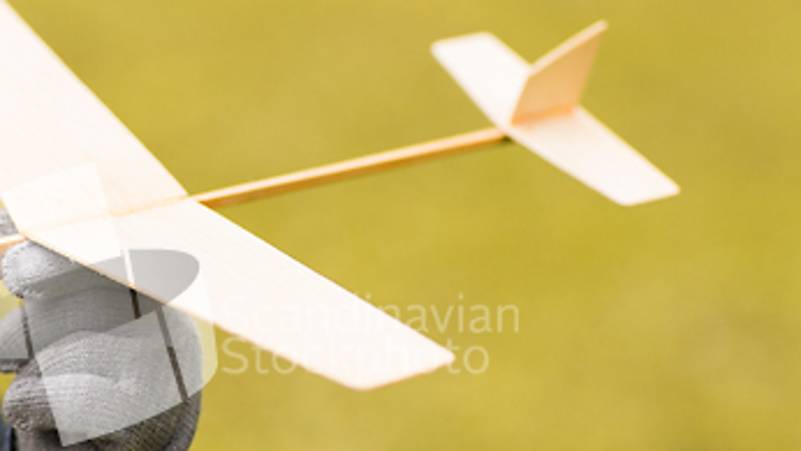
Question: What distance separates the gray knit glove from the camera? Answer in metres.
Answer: about 0.449 m

